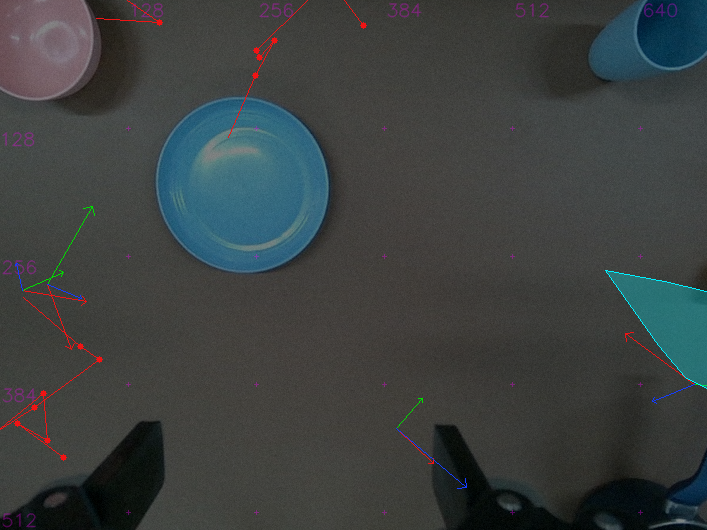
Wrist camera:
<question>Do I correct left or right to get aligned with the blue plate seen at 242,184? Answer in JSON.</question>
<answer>{"value": "left"}</answer>
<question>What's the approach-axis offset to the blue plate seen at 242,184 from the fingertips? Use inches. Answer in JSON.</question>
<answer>{"value_in": 15.5}</answer>
